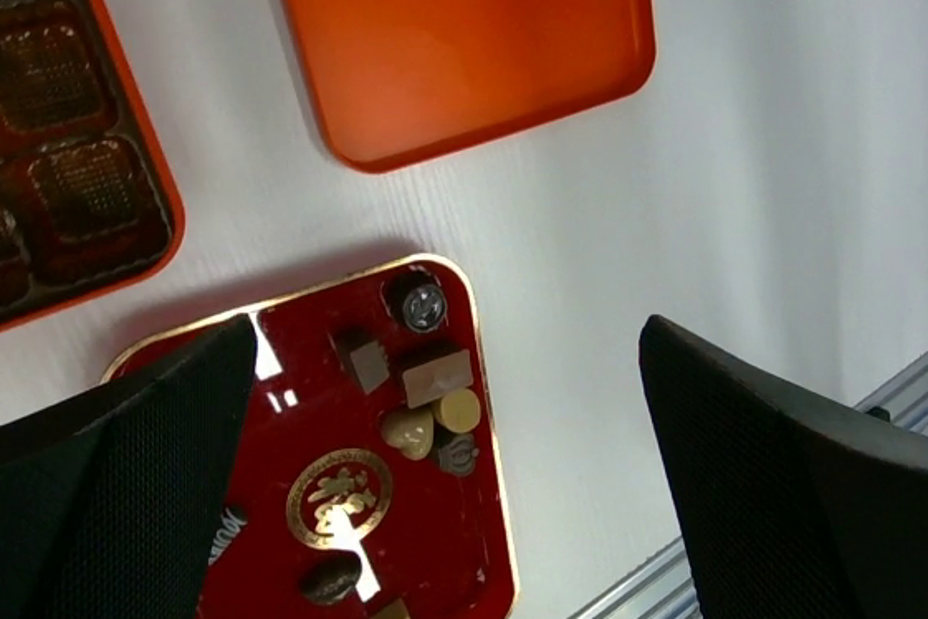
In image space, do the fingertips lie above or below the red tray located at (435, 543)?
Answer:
above
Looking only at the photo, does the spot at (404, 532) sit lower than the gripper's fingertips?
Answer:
yes
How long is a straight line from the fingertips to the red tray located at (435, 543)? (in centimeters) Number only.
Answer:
25.6
